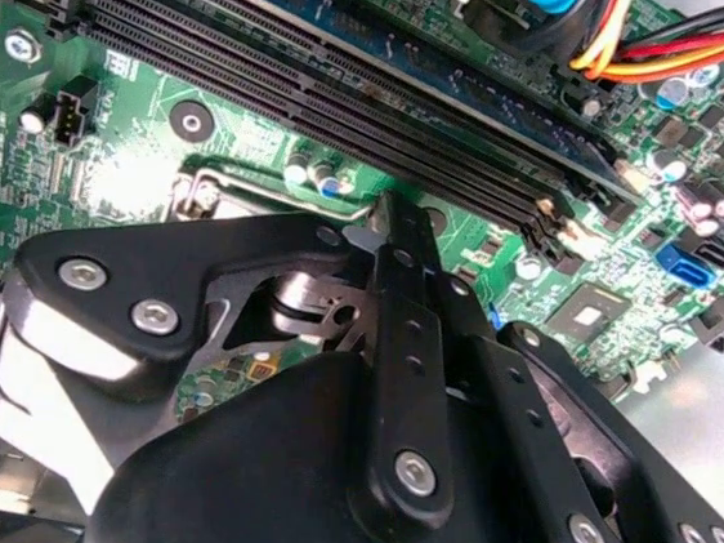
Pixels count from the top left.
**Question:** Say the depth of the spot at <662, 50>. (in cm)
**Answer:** 9.2 centimeters.

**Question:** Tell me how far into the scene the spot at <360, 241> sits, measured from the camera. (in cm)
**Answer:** 12.6 centimeters.

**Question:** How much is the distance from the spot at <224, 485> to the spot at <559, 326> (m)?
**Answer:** 0.152 meters.

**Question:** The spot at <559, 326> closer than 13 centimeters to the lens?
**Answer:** Nope.

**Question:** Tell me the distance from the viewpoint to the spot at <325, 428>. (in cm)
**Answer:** 7.5 centimeters.

